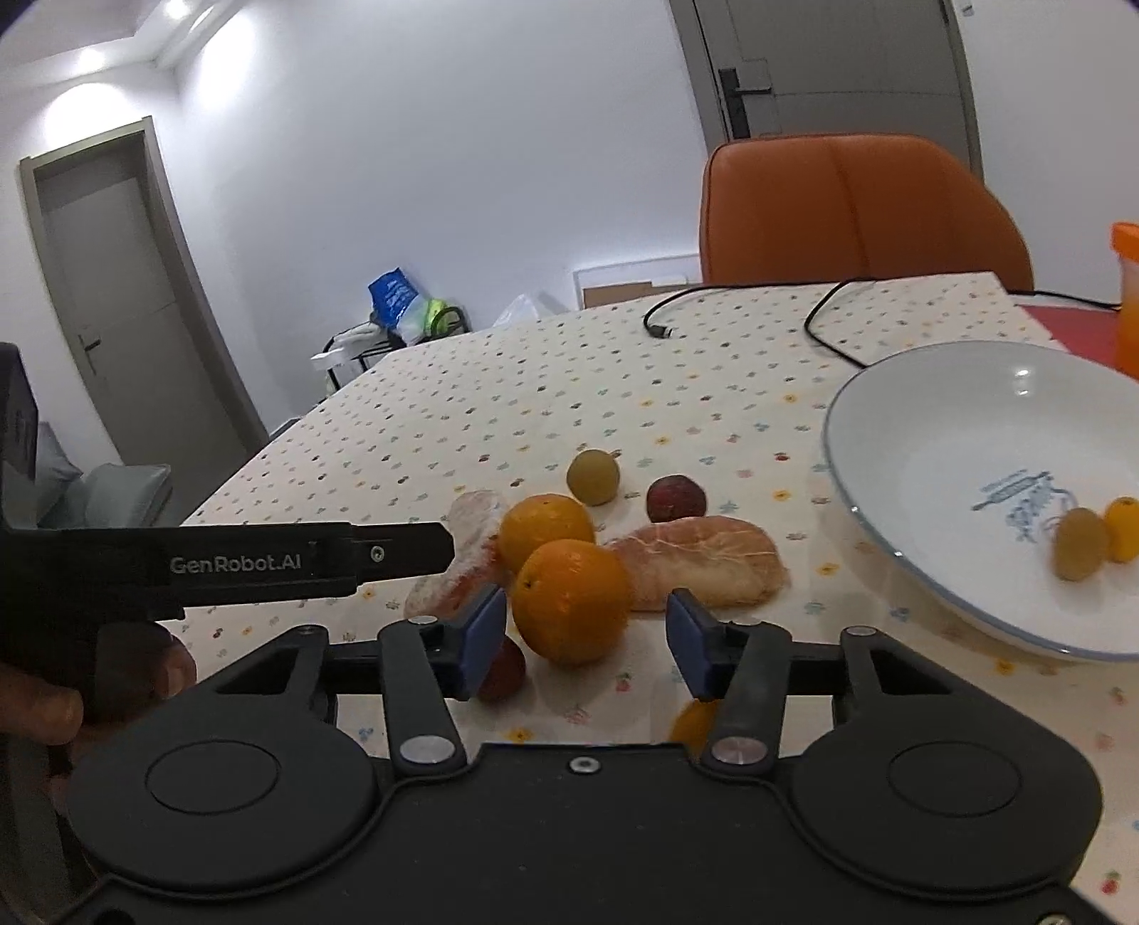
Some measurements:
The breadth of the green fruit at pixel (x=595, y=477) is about 24 mm.
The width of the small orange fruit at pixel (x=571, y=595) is 39 mm.
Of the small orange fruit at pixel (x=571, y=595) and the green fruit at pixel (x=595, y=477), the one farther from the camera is the green fruit.
